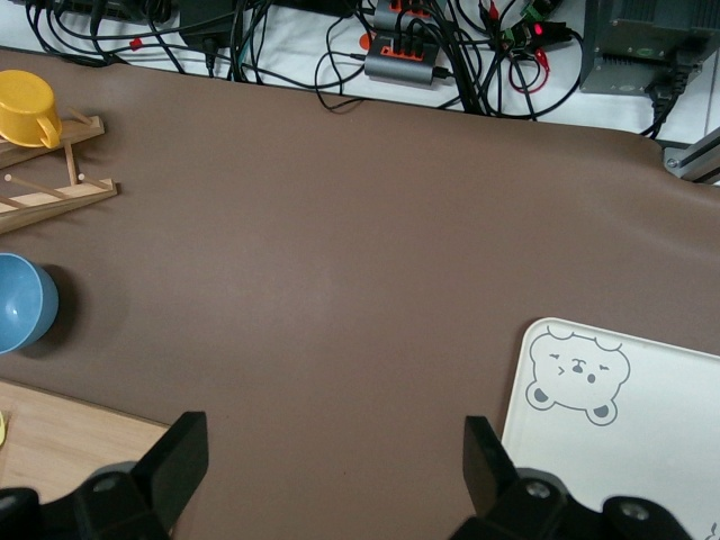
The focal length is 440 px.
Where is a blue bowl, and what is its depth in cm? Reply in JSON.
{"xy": [28, 291], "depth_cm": 56.1}
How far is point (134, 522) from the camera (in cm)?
8.6
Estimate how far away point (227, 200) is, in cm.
57.3
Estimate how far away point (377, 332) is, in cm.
53.7
